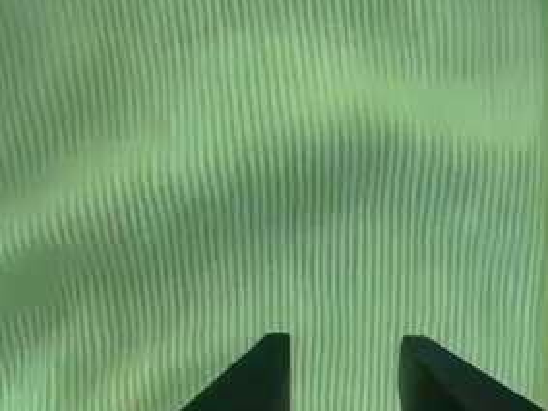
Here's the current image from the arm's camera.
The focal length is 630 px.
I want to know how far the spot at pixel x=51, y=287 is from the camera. 5.8 inches
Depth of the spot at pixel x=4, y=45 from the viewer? 5.6 inches
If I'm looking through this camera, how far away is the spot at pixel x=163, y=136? 5.8 inches
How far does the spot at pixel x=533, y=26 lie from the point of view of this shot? 5.7 inches
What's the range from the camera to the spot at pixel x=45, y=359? 5.8 inches
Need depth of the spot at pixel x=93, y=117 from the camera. 5.7 inches
